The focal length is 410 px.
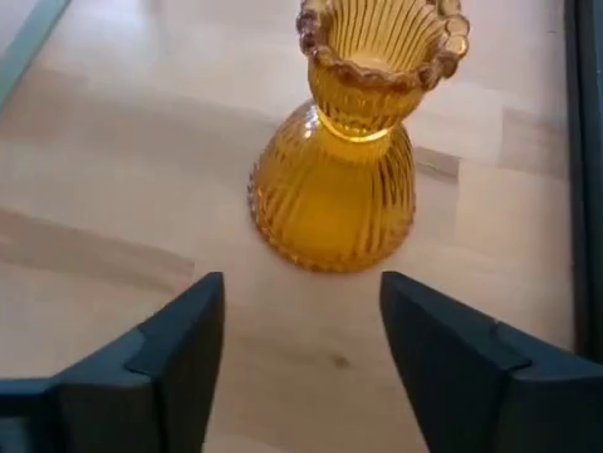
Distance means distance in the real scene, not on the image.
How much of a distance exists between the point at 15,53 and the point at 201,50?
9.6cm

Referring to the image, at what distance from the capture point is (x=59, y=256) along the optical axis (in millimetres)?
159

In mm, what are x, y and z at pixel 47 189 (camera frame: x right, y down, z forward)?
(-111, -16, 170)

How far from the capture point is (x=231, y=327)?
15.3 centimetres

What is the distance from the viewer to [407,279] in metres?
0.101

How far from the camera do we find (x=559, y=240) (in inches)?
6.85

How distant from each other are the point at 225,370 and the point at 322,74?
10.8 centimetres

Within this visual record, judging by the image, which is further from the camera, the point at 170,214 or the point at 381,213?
the point at 170,214

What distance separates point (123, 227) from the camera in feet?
0.543

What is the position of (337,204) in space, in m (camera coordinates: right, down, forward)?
(0.012, -0.007, 0.140)

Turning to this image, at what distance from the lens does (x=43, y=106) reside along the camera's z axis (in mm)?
187

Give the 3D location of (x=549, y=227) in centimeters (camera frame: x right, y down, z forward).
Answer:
(10.2, 0.0, 17.6)

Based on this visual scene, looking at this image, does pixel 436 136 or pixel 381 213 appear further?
pixel 436 136

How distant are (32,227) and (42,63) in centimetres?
9.1

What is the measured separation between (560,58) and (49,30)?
0.264m

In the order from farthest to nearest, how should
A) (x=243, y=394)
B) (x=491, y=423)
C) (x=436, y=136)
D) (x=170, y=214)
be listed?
(x=436, y=136)
(x=170, y=214)
(x=243, y=394)
(x=491, y=423)

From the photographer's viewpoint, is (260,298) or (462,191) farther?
(462,191)

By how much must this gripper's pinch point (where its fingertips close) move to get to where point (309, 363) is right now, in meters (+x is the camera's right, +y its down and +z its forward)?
(0.000, 0.032, 0.040)

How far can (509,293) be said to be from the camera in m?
0.164

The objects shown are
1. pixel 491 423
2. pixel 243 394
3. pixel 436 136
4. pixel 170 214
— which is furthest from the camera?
pixel 436 136

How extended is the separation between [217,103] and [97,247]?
86mm

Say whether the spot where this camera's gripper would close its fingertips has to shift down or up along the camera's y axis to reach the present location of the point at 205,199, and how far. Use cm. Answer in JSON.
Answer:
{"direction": "up", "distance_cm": 2.9}

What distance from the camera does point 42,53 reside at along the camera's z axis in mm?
199

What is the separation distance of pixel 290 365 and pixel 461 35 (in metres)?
0.115

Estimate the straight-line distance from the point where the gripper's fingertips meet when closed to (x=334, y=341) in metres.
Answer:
0.051

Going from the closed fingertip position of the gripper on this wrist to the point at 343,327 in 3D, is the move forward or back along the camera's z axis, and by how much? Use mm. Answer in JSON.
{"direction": "forward", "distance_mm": 45}

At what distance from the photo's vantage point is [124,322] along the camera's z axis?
0.495 ft
